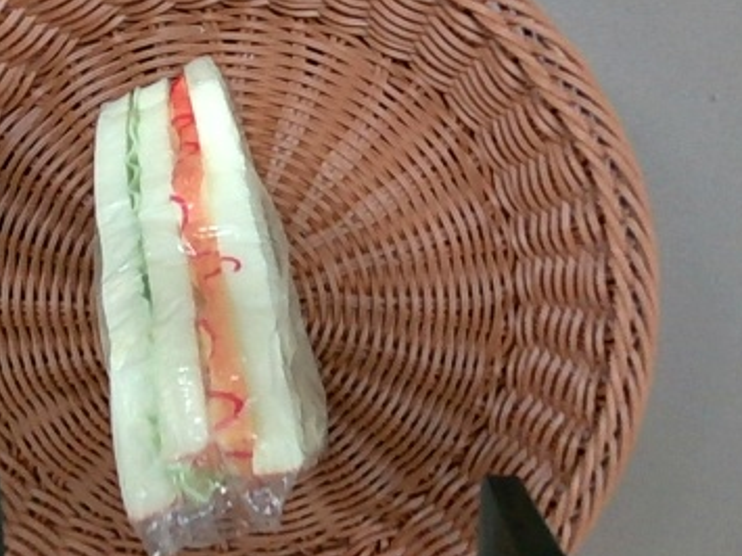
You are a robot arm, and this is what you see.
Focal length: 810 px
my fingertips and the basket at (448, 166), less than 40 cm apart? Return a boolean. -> true
